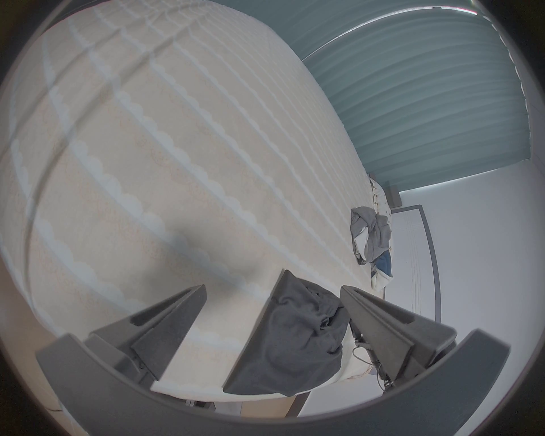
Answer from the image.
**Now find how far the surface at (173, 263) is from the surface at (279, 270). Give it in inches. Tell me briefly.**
The Euclidean distance from the surface at (279, 270) to the surface at (173, 263) measures 6.0 inches.

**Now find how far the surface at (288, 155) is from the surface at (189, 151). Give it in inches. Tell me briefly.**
The Euclidean distance from the surface at (189, 151) to the surface at (288, 155) measures 8.0 inches.

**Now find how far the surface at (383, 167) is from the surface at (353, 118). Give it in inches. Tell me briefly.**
The Euclidean distance from the surface at (353, 118) to the surface at (383, 167) measures 25.2 inches.

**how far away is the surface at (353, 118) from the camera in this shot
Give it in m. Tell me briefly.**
The distance from the camera to the surface at (353, 118) is 1.099 metres.

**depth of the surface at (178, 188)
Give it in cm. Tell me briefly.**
The camera sees the surface at (178, 188) at a depth of 14.0 centimetres.

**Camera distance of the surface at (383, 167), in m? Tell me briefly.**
The depth of the surface at (383, 167) is 1.337 metres.

